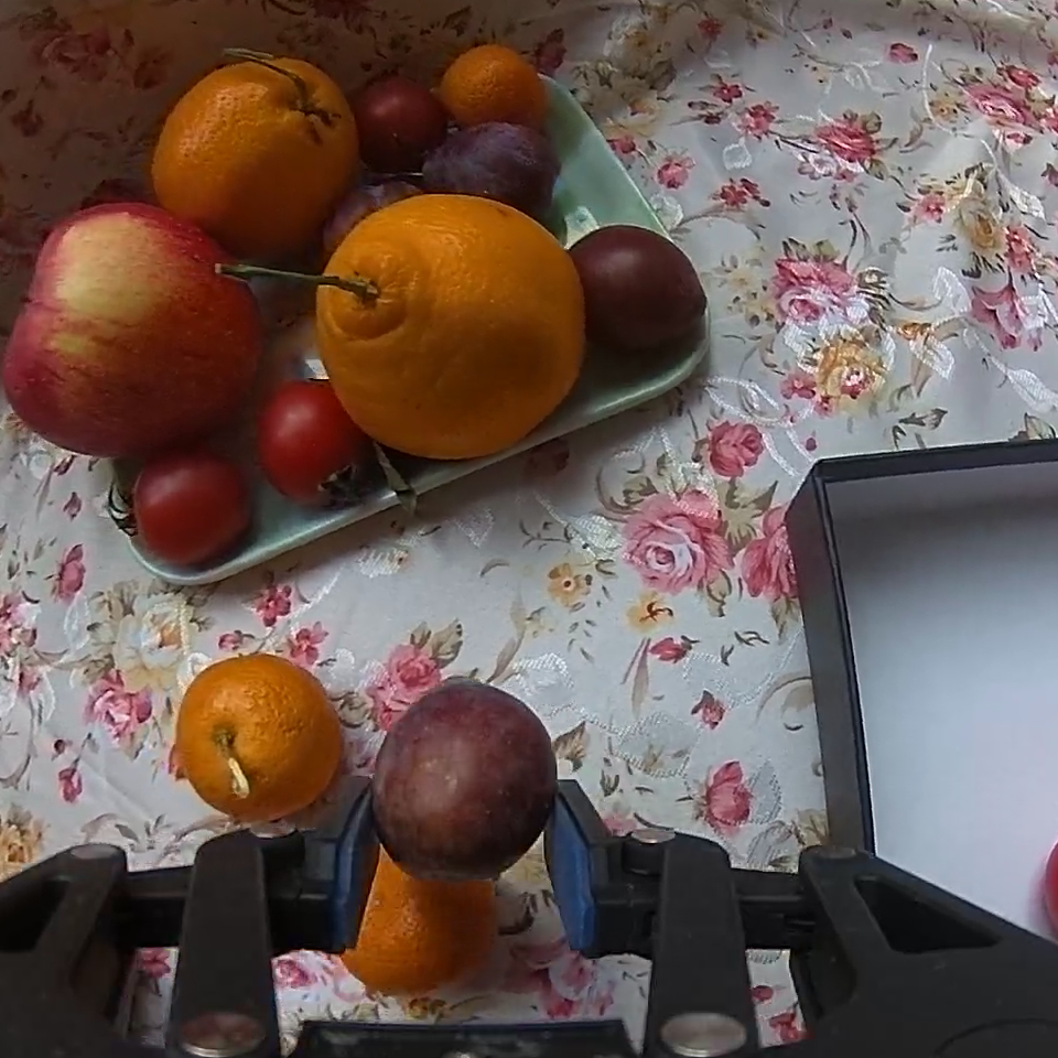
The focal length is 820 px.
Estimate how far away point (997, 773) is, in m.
0.182
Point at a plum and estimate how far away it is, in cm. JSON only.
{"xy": [466, 768], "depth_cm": 12.6}
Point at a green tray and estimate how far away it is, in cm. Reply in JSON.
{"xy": [595, 196], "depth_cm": 24.3}
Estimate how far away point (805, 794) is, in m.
0.193
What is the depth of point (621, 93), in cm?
25.4
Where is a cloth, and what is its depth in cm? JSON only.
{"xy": [981, 151], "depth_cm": 22.0}
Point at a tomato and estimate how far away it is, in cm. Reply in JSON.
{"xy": [313, 454], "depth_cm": 21.1}
